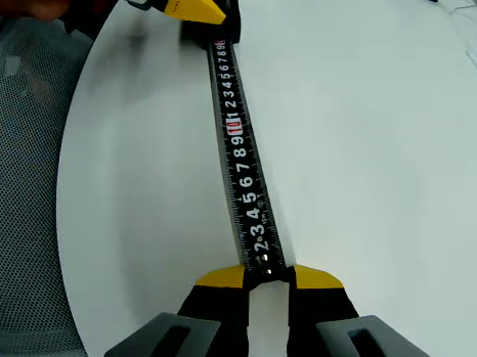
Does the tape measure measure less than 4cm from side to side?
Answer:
yes
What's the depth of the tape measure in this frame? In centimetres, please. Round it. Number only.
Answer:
11
